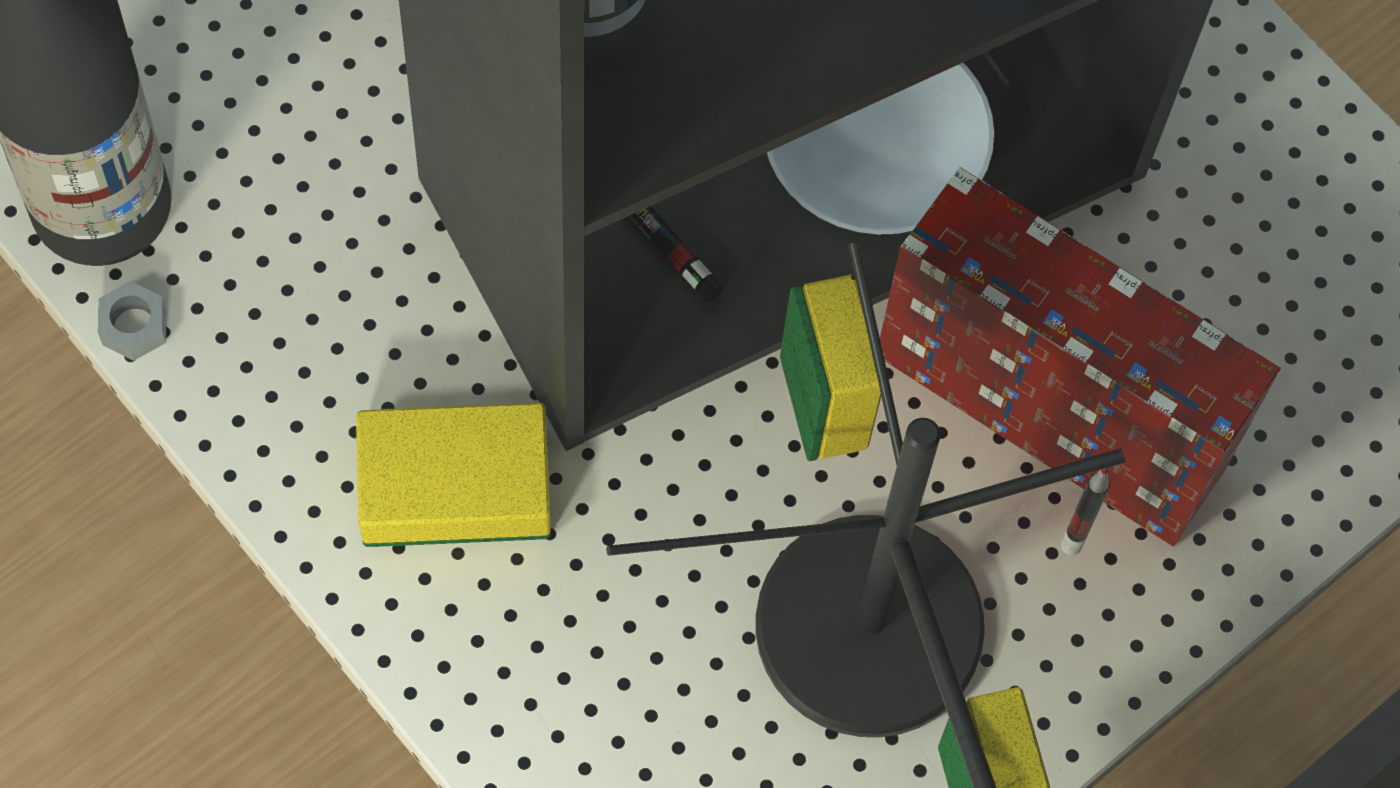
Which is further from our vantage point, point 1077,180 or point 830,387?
point 1077,180

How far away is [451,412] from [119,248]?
0.24 m

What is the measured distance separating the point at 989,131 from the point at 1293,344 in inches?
9.04

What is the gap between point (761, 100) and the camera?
5.402 ft

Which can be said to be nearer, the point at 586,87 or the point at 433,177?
the point at 586,87

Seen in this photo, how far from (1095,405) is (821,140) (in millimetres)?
282

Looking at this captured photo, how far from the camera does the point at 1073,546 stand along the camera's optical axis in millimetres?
1798

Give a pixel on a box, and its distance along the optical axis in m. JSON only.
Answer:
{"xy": [1069, 354], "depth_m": 1.762}

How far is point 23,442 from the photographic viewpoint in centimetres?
255.1

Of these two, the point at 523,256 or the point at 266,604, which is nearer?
the point at 523,256

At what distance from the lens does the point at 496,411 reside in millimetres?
1867

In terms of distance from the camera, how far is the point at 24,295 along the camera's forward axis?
2599mm

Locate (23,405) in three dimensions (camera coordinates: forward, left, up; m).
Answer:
(2.563, 0.551, -0.009)

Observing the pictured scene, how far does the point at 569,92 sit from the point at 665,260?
18.74 inches

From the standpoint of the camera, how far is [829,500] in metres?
1.90

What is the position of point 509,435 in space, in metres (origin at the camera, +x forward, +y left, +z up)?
(1.861, 0.113, -0.025)

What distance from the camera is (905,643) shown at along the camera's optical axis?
185.0 cm

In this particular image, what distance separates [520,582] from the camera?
6.138ft

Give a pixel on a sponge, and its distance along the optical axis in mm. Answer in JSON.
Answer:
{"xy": [830, 368], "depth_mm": 1643}
